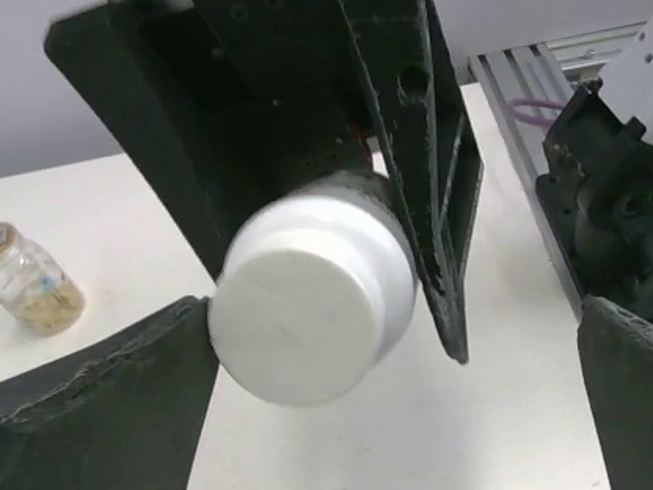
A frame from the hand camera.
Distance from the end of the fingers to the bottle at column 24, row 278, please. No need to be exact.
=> about 43 centimeters
